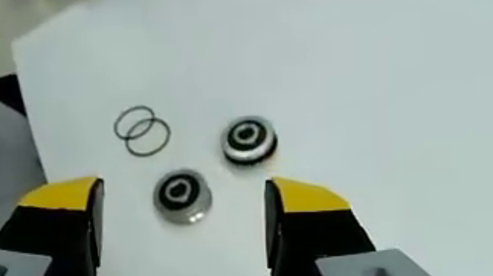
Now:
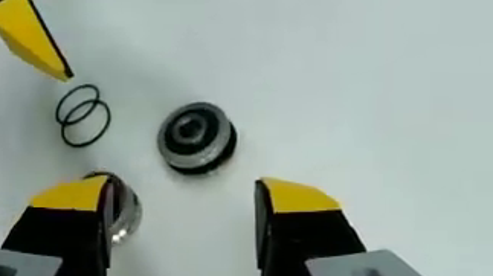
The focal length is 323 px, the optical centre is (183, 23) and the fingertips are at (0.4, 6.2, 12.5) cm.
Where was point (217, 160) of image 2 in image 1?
[267, 155]
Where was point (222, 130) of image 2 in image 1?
[268, 134]
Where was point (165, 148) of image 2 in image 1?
[229, 148]
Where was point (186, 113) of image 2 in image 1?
[242, 123]
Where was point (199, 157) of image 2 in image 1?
[255, 153]
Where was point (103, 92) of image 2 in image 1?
[156, 111]
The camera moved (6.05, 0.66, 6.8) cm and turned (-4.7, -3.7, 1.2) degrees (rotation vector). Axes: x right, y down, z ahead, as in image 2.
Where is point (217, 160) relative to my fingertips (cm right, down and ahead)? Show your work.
Same point in image 1: (267, 155)
Lens distortion: too large to triangulate
Estimated depth ≈ 15.3 cm
Right of the camera ≈ 1.7 cm
Down from the camera ≈ 7.0 cm
From the fingertips = (right, down, depth) - fingertips = (1.7, 7.0, 15.3) - (0.4, 6.2, 12.5) = (1.3, 0.8, 2.8) cm
Would the fingertips close on that exact spot? no
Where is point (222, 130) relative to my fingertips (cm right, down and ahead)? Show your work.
Same point in image 1: (268, 134)
Lens distortion: too large to triangulate
Estimated depth ≈ 16.0 cm
Right of the camera ≈ 2.0 cm
Down from the camera ≈ 5.5 cm
From the fingertips = (right, down, depth) - fingertips = (2.0, 5.5, 16.0) - (0.4, 6.2, 12.5) = (1.6, -0.7, 3.5) cm
Would the fingertips close on that exact spot? no
